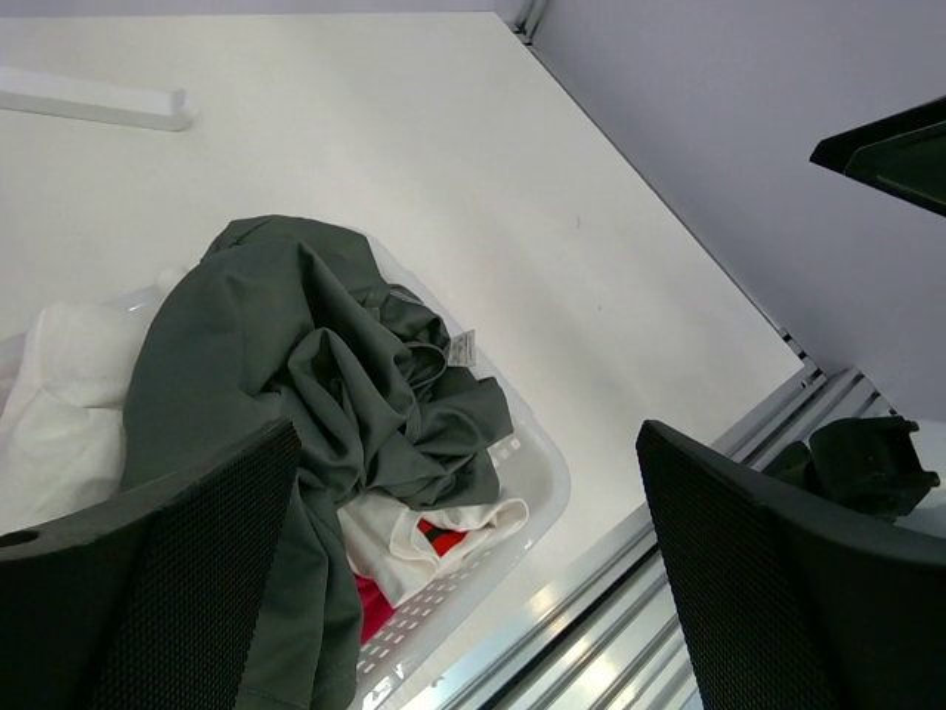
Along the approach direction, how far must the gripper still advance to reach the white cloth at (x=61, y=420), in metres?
About 0.050 metres, forward only.
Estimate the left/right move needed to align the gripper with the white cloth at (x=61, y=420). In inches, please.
6.7 inches left.
